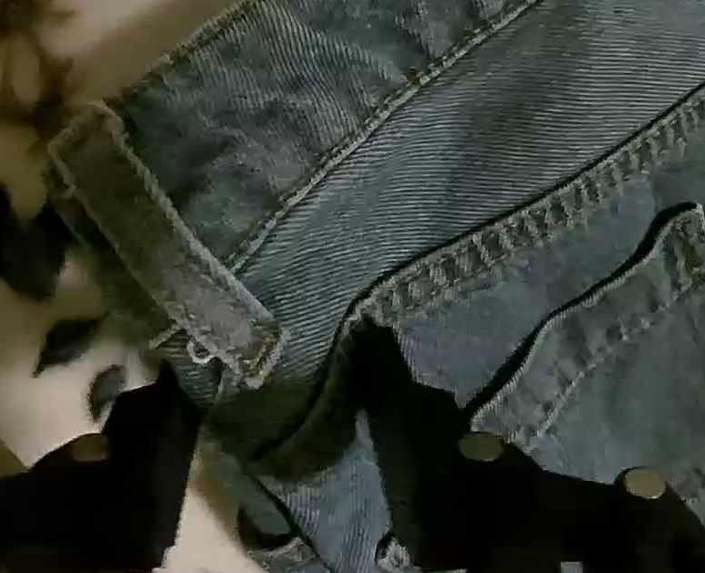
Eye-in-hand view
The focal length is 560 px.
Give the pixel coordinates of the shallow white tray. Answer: Not found
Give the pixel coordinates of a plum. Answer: No plum visible
Work out how far the surface at (101, 57) is from the camera's viewpoint. Answer: 5.6 in
Where along the depth axis is the surface at (293, 226), counting from the camera? Answer: 4.8 in
Where in the image do you see the waistband, and how far from the camera (in inches)? Answer: (167, 251), 4.5 in
